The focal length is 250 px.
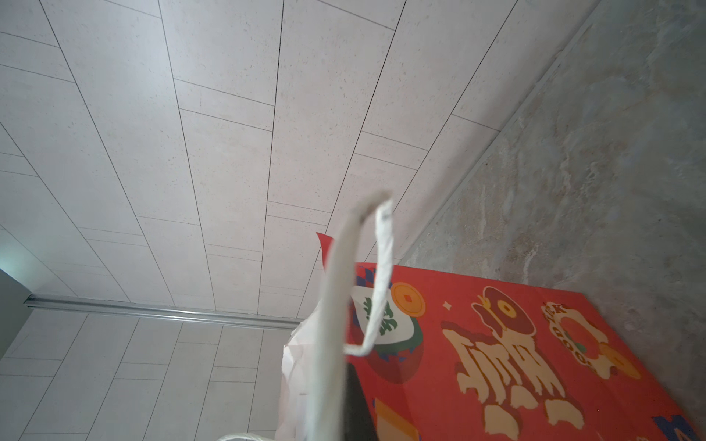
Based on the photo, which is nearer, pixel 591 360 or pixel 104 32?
pixel 591 360

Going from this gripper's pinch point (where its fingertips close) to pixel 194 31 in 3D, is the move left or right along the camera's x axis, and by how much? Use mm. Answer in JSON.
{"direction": "left", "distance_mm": 170}

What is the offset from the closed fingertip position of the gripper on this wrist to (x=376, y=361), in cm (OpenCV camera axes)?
(1.8, 0.3, 2.1)

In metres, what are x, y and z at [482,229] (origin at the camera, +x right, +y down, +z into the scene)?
(0.213, -0.011, 0.369)

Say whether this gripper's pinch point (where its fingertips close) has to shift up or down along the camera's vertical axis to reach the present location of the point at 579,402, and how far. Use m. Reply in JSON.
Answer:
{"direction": "down", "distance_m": 0.036}

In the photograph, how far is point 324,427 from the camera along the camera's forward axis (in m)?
0.065

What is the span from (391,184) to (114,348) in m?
0.871

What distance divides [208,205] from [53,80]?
0.239 metres

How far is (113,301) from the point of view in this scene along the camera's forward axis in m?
0.738

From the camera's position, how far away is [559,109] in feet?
0.939

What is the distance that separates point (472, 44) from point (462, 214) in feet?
0.725

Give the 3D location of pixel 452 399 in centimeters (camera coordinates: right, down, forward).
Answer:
(5.2, 7.0, 11.4)

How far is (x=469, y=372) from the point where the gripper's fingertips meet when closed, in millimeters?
77

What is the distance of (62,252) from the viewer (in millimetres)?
568

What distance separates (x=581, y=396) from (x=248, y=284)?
0.686m

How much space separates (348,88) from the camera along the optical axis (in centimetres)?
34.4

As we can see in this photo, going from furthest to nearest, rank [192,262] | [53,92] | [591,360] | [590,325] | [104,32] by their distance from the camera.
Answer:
1. [192,262]
2. [53,92]
3. [104,32]
4. [590,325]
5. [591,360]

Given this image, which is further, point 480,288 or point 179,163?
point 179,163

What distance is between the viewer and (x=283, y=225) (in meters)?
0.538

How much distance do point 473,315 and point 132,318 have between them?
3.134 feet

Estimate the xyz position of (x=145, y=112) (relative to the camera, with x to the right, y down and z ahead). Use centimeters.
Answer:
(-27.8, -16.8, 35.5)

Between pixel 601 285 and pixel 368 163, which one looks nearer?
pixel 601 285

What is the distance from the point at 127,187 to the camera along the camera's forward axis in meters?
0.447

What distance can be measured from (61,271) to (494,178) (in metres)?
0.977

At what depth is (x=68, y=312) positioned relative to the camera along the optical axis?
0.723m

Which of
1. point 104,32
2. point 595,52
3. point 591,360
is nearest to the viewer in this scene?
point 591,360

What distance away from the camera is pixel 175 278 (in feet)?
2.171
